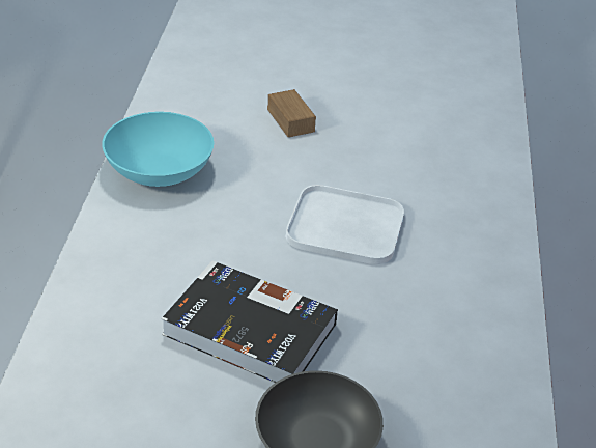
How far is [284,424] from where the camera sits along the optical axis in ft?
3.70

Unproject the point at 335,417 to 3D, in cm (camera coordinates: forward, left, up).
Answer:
(114.0, -4.2, -21.7)

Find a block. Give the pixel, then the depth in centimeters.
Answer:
(291, 113), 155.7 centimeters

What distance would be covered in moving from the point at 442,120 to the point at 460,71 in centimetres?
16.5

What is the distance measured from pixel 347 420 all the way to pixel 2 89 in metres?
1.88

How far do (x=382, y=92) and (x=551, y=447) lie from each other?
73.4 cm

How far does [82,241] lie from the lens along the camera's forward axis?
1351 millimetres

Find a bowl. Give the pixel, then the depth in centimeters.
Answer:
(158, 147), 151.1 centimeters

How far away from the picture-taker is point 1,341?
2.02 meters

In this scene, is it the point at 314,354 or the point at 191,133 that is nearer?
the point at 314,354

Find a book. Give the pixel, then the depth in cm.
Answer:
(249, 323), 121.3 cm

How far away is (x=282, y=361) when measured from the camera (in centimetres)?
116.9

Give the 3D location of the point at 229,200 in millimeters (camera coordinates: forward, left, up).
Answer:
(1435, 96, 33)

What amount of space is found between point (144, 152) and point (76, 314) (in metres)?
0.34

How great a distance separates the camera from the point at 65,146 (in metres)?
2.54

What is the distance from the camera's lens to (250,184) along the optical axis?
4.812ft

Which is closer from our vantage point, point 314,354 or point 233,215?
point 314,354

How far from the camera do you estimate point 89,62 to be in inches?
112.00

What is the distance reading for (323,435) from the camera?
1120 mm

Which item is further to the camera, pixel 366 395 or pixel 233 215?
pixel 233 215
